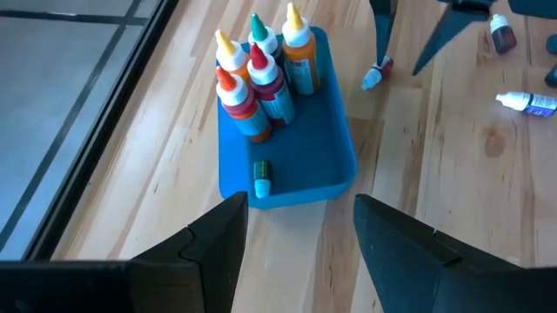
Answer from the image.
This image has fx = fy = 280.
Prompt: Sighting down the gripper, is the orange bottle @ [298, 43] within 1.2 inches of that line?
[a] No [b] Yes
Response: a

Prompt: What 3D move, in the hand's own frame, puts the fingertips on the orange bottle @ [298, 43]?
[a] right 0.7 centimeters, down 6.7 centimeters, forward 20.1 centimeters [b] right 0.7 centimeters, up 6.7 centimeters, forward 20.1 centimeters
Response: b

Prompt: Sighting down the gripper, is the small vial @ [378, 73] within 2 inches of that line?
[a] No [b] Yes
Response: a

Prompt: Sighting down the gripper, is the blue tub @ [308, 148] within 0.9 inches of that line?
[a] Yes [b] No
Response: b

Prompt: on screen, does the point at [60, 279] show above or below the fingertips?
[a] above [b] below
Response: b

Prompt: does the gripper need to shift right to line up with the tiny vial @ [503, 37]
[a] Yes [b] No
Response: a

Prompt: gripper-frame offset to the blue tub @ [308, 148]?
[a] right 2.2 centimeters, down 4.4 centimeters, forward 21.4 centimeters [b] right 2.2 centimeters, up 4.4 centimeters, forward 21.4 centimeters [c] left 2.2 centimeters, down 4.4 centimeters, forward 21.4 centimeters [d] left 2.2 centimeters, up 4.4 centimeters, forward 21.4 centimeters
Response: a

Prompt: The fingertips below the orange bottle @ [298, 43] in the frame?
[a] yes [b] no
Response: a

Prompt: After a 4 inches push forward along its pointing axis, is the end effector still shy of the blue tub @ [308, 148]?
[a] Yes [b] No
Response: a

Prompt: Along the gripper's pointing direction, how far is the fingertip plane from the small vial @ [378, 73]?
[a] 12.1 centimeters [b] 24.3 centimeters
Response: b

